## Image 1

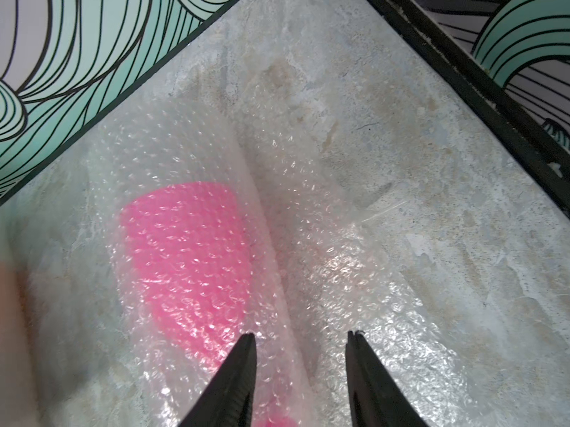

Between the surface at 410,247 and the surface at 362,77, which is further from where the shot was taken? The surface at 362,77, by depth.
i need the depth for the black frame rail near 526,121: I'd say 18.5cm.
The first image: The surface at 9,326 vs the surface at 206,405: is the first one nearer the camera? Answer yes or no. No.
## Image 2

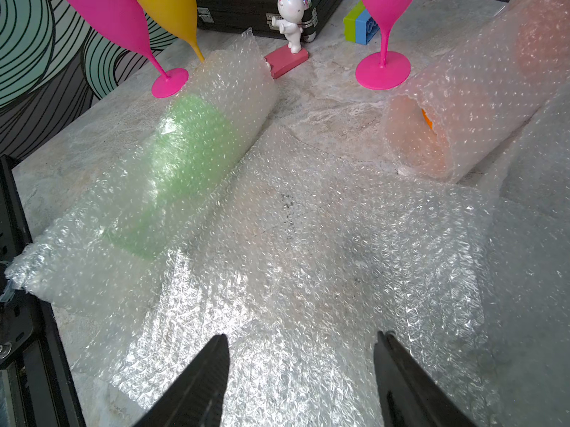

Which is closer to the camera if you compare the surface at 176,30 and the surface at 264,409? The surface at 264,409 is in front.
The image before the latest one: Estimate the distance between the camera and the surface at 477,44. It's about 19.4cm away.
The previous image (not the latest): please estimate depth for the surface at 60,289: It's 28.2cm away.
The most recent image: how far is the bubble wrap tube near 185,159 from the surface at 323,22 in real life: Approximately 33.8cm.
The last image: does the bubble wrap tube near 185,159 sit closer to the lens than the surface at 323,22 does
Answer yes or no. Yes.
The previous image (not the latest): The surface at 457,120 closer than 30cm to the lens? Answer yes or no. Yes.
